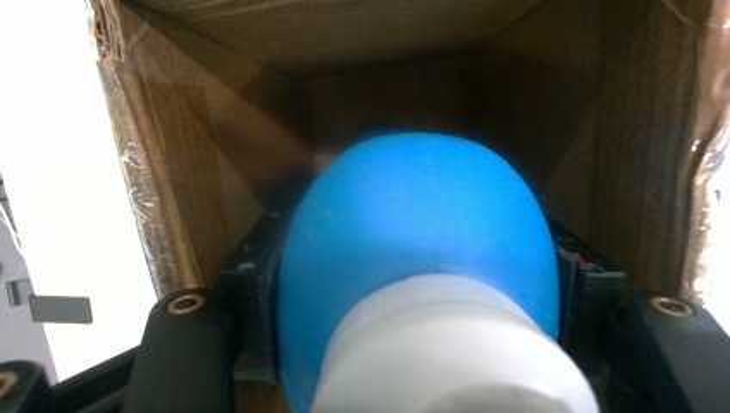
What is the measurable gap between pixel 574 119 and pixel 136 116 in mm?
100

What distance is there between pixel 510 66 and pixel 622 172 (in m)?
0.07

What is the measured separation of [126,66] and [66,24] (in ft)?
0.77

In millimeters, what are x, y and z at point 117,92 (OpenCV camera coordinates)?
(-42, -20, 63)

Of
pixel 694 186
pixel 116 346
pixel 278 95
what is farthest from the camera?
pixel 116 346

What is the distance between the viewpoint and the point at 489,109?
17.0 cm

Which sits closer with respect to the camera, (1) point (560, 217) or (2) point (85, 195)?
(1) point (560, 217)

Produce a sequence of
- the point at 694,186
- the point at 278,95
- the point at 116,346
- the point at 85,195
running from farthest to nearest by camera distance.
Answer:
the point at 116,346, the point at 85,195, the point at 278,95, the point at 694,186

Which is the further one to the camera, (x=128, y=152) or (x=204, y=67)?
(x=204, y=67)

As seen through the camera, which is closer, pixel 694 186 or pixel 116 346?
pixel 694 186

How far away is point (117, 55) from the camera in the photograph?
0.06 meters

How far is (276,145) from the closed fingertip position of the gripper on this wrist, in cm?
6.4

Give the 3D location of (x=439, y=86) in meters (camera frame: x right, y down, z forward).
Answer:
(0.043, -0.069, 0.214)

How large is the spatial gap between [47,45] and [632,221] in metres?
0.32

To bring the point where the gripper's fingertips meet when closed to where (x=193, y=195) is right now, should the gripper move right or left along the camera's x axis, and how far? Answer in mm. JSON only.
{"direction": "left", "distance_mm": 47}

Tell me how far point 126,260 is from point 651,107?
29.8 centimetres

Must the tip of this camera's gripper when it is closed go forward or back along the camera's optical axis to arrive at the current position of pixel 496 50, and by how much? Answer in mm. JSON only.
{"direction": "forward", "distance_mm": 41}

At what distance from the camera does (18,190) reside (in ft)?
0.83

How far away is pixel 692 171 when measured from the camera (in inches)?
2.45

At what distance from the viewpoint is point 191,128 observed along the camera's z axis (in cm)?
8.3

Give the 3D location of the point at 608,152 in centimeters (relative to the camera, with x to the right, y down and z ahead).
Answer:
(5.5, -1.3, 8.4)

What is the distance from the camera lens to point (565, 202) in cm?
10.6

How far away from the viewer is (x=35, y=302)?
0.27 m

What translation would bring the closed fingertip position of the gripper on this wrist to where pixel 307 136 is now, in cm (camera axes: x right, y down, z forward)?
(-4.2, -4.6, 9.2)

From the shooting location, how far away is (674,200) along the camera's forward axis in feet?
0.22

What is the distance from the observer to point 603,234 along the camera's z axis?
0.08 meters

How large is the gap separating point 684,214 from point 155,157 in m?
0.10
